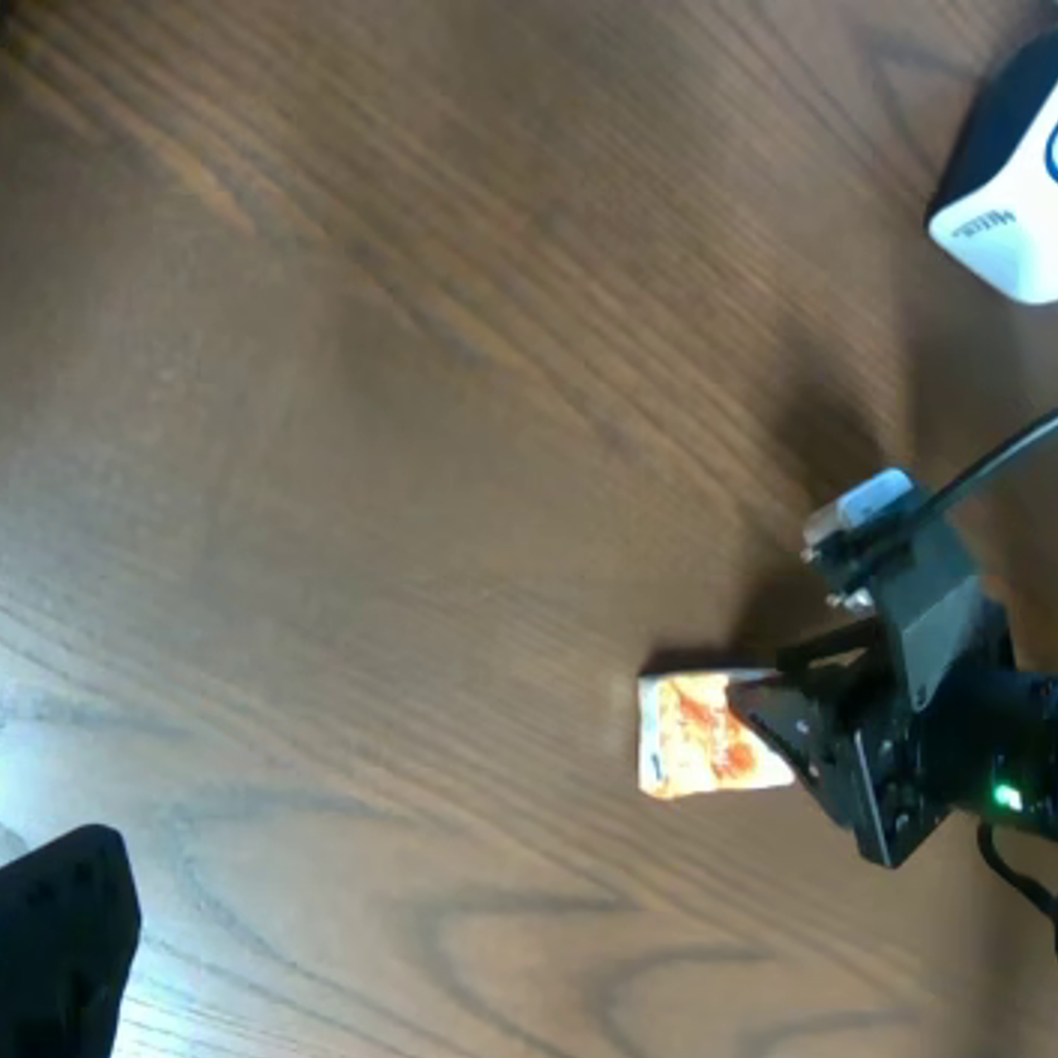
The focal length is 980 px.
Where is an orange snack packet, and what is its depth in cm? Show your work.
Location: (699, 750)
Opposite edges: (705, 673), (717, 789)
Size in the image = sqrt((717 - 705)**2 + (789 - 673)**2) = 117 px
Actual size ~ 5.3 cm
Depth = focal length * actual size / size in the image = 980 * 5.3 / 117 = 44.4 cm
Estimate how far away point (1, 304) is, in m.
0.345
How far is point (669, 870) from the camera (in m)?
0.465
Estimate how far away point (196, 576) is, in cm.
37.5
